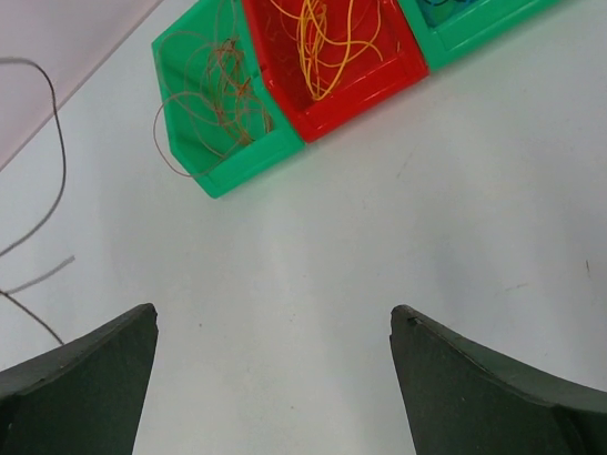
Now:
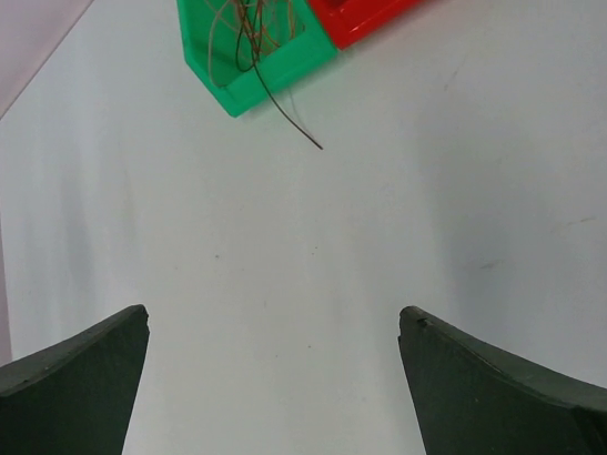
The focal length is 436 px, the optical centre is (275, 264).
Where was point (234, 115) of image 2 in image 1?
[215, 197]
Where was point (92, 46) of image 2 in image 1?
[76, 130]
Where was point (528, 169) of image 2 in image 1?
[471, 244]
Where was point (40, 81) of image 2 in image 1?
[22, 160]
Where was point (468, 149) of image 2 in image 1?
[420, 227]
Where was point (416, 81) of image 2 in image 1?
[373, 170]
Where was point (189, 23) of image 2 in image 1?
[174, 120]
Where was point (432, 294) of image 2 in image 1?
hidden
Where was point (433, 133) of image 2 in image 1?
[390, 214]
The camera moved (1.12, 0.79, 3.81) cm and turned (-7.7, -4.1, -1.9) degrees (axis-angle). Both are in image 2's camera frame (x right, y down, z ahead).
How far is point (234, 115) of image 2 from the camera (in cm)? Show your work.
Same point in image 1: (215, 197)
Lens distortion: small
Without the rotation = (215, 197) rotated by (7.7, 4.1, 1.9) degrees = (249, 135)
Parallax in y = 135 − 115 = 20 px
Pixels from centre = 135 − 264 = -129 px
Depth = (focal length × move down − pixels from centre × move ahead) ÷ parallax = (436 × 0.79 − (-129) × 3.81) ÷ 20 = (344.44 − (-491.49)) ÷ 20 = 835.93 ÷ 20 = 41.8 cm
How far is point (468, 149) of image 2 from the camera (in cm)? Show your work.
Same point in image 1: (420, 227)
Lens distortion: small
Without the rotation = (420, 227) rotated by (7.7, 4.1, 1.9) degrees = (461, 171)
Parallax in y = 171 − 149 = 22 px
Pixels from centre = 171 − 264 = -93 px
Depth = (focal length × move down − pixels from centre × move ahead) ÷ parallax = (436 × 0.79 − (-93) × 3.81) ÷ 22 = (344.44 − (-354.33)) ÷ 22 = 698.77 ÷ 22 = 31.8 cm
